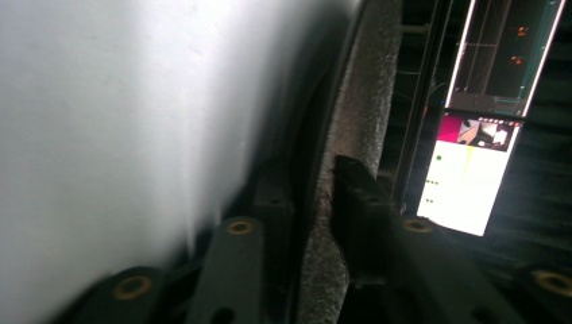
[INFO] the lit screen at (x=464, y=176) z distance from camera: 150.1 centimetres
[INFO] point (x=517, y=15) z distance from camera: 124.9 centimetres
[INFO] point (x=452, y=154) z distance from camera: 148.9 centimetres
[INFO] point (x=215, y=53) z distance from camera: 7.2 centimetres
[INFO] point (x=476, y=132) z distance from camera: 142.1 centimetres
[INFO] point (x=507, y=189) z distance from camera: 171.1 centimetres
